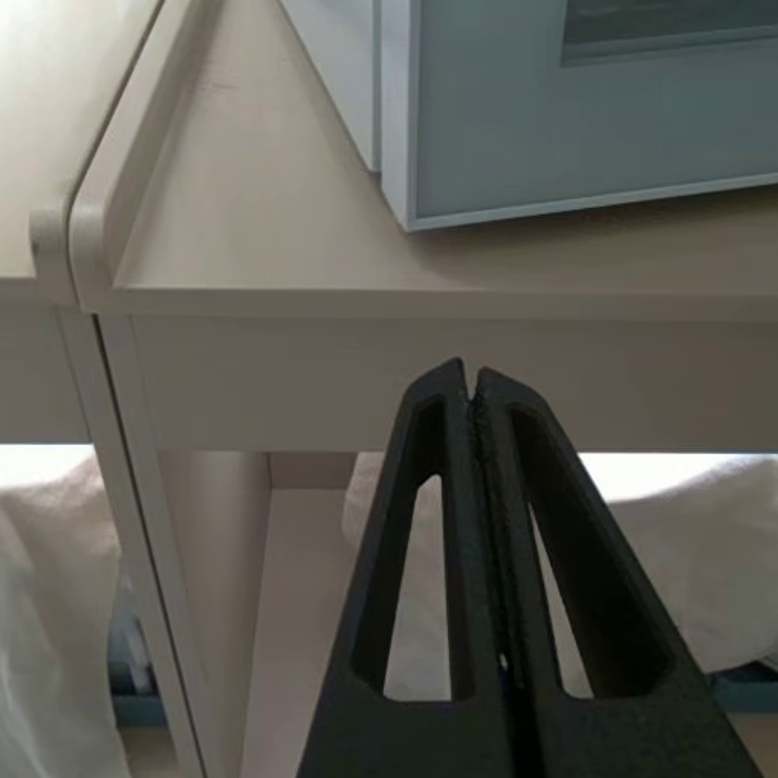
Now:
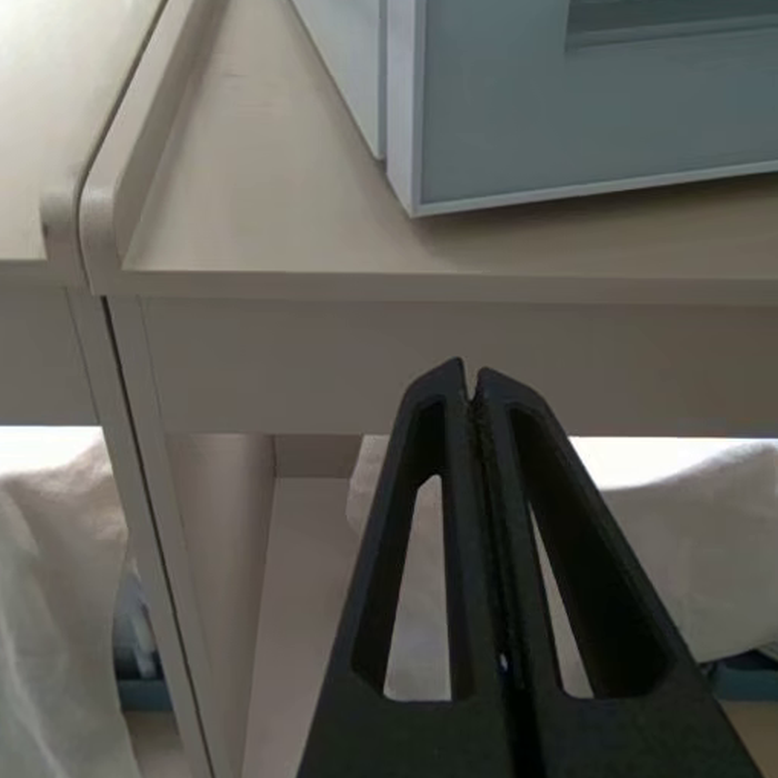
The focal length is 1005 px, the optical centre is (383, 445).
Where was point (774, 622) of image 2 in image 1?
[775, 634]
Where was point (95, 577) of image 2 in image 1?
[89, 592]
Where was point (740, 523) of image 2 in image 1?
[740, 535]
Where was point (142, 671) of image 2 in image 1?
[138, 687]
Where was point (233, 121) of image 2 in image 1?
[225, 134]
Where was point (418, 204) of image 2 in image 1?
[413, 218]
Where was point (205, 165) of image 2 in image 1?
[197, 180]
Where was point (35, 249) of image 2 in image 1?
[25, 267]
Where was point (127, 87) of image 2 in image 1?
[118, 101]
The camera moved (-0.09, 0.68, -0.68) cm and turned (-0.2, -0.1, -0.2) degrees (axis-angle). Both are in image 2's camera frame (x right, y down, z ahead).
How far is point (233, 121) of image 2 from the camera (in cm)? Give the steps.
In image 1: (225, 134)
Lens distortion: small
Corrected for the turn = (225, 134) rotated by (0.2, 0.1, 0.2) degrees = (228, 130)
Parallax in y = 130 - 121 = 9 px, too small to triangulate
Depth ~ 52.3 cm
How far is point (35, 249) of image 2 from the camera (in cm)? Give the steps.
In image 1: (25, 267)
Lens distortion: small
Corrected for the turn = (25, 267) rotated by (0.2, 0.1, 0.2) degrees = (27, 262)
Parallax in y = 262 - 249 = 13 px
Pixels from centre = 262 - 445 = -183 px
Depth = (focal length * move down - pixels from centre * move ahead) / parallax = (1005 * 0.68 - (-183) * (-0.68)) / 13 = (683.4 - 124.44) / 13 = 558.96 / 13 = 43.0 cm
